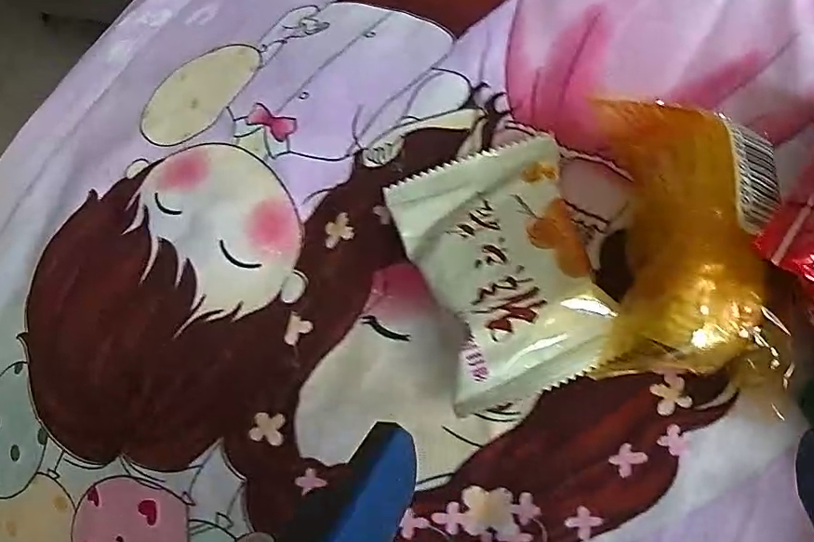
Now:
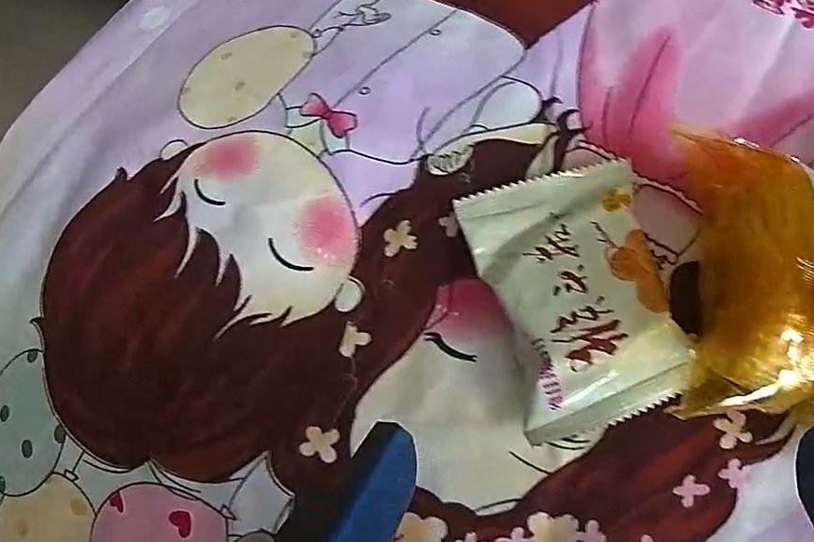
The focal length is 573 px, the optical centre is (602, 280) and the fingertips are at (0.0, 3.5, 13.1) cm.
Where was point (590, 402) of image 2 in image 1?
[516, 372]
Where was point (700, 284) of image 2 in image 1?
[627, 249]
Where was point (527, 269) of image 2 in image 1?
[450, 246]
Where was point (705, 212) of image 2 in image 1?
[634, 178]
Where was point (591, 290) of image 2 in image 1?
[510, 261]
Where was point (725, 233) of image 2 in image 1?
[646, 194]
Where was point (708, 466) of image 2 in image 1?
[645, 433]
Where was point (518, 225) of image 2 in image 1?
[445, 206]
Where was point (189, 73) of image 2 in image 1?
[150, 98]
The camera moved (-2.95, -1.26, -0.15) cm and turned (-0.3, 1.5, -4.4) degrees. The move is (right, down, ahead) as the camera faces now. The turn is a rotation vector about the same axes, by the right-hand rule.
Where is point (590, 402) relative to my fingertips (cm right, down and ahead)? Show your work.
Match in image 1: (516, 372)
Lens distortion: small
With the camera's turn undone = (516, 372) rotated by (0.3, -1.5, 4.4) degrees = (494, 362)
Disparity in x = 494 − 590 = -96 px
Pixels from centre = 494 − 602 = -108 px
Depth = (focal length × move right − pixels from centre × move ahead) ÷ disparity = (573 × (-2.95) − (-108) × (-0.15)) ÷ (-96) = (-1690.35 − 16.2) ÷ (-96) = -1706.55 ÷ (-96) = 17.8 cm
Right of the camera = (x − centre x) × depth ÷ focal length = (590 − 602) × 17.8 ÷ 573 = -0.4 cm
Down from the camera = (y − centre y) × depth ÷ focal length = (402 − 280) × 17.8 ÷ 573 = 3.8 cm
From the fingertips = (right, down, depth) − fingertips = (-0.4, 3.8, 17.8) − (0.0, 3.5, 13.1) = (-0.4, 0.3, 4.7) cm
Between the fingers? no
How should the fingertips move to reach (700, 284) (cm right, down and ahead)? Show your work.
Match in image 1: (627, 249)
Lens distortion: small
With the camera's turn undone = (627, 249) rotated by (0.3, -1.5, 4.4) degrees = (614, 247)
Disparity in x = 614 − 700 = -86 px
Pixels from centre = 614 − 602 = 12 px
Depth = (focal length × move right − pixels from centre × move ahead) ÷ disparity = (573 × (-2.95) − 12 × (-0.15)) ÷ (-86) = (-1690.35 − (-1.8)) ÷ (-86) = -1688.55 ÷ (-86) = 19.6 cm
Right of the camera = (x − centre x) × depth ÷ focal length = (700 − 602) × 19.6 ÷ 573 = 3.4 cm
Down from the camera = (y − centre y) × depth ÷ focal length = (284 − 280) × 19.6 ÷ 573 = 0.1 cm
From the fingertips = (right, down, depth) − fingertips = (3.4, 0.1, 19.6) − (0.0, 3.5, 13.1) = (3.4, -3.4, 6.5) cm
Between the fingers? no
